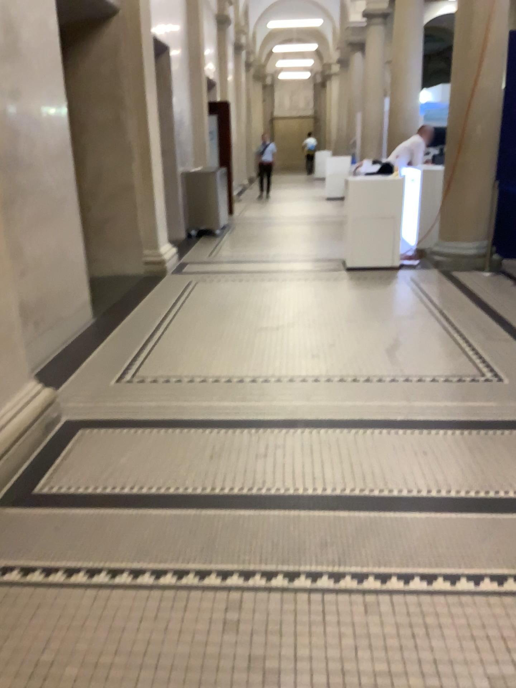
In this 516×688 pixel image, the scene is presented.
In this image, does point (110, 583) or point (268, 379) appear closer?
point (110, 583)

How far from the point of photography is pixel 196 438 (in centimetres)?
298

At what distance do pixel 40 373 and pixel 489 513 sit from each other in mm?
2841

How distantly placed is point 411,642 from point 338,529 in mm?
551

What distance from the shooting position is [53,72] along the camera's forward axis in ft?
13.6

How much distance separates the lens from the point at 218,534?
2.20m

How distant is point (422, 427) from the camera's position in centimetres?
303

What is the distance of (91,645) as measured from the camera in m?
1.75

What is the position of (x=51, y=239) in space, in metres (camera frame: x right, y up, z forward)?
(-1.47, 0.70, 4.15)

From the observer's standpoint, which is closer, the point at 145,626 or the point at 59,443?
the point at 145,626

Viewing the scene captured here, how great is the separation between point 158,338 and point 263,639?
2.94 meters

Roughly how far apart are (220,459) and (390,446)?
832 millimetres

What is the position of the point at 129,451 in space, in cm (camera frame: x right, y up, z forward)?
(-63, -57, 285)

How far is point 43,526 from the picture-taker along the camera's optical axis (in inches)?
90.3

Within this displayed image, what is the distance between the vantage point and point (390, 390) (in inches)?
137

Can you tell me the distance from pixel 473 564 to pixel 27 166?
340 centimetres

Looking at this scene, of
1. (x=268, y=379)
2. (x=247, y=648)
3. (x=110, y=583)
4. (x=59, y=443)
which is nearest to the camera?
(x=247, y=648)

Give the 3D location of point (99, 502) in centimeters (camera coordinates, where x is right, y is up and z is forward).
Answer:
(-66, -70, 244)

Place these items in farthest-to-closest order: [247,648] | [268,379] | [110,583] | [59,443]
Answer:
[268,379] > [59,443] > [110,583] > [247,648]

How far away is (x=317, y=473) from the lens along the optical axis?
263 cm

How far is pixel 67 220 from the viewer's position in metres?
4.56

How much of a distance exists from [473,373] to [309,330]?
1.35 metres
